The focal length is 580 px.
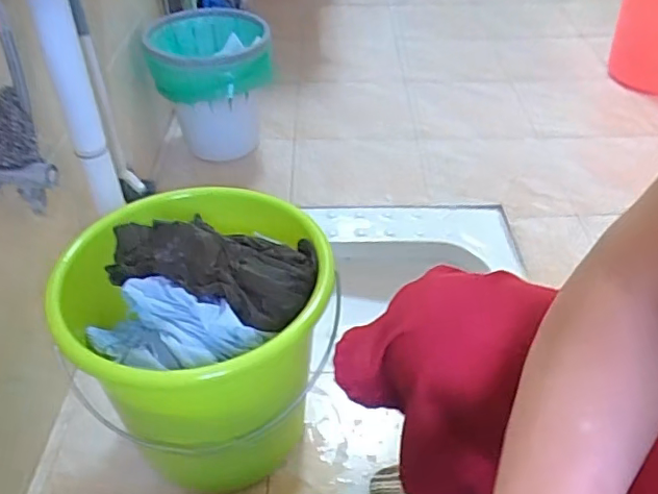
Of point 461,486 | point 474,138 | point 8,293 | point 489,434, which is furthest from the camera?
point 474,138

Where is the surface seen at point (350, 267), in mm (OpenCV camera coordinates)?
(43, 40, 1158)

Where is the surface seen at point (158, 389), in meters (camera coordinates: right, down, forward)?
(-0.162, 0.135, 0.552)

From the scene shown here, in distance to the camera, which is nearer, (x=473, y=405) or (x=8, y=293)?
(x=473, y=405)

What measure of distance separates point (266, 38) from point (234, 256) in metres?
0.665

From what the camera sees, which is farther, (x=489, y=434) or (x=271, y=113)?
(x=271, y=113)

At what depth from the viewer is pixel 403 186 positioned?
128.1 centimetres

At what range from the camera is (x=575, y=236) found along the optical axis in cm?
117.7

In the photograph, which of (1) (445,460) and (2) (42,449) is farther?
(2) (42,449)

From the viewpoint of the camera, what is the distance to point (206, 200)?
76.2 cm

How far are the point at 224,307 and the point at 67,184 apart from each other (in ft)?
1.258

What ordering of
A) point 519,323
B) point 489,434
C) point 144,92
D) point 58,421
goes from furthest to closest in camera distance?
point 144,92 > point 58,421 > point 489,434 > point 519,323

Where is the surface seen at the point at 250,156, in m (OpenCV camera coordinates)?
(-0.179, -0.205, 1.325)

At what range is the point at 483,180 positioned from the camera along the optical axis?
127.8cm

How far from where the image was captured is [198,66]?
110.3 cm

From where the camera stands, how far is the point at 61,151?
81.9cm

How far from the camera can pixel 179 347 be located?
620 millimetres

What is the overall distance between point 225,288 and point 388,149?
84.1 cm

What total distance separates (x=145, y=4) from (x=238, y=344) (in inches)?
29.28

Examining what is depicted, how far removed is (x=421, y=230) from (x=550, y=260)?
256 millimetres

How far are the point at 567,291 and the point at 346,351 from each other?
17.7cm

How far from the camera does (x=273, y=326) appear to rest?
65.0 centimetres

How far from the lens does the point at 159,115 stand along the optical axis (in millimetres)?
1271
